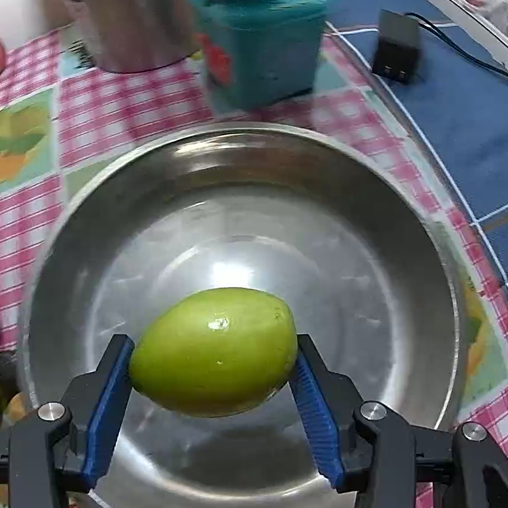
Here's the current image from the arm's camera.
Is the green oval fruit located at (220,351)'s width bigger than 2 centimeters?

yes

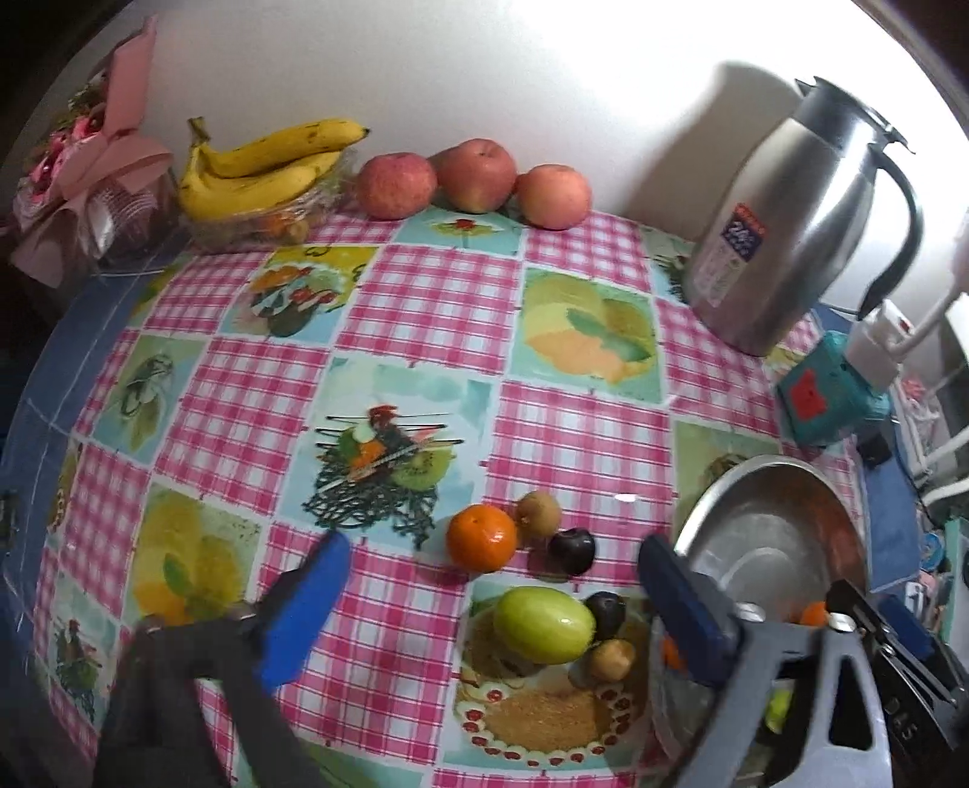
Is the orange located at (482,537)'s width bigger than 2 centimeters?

yes

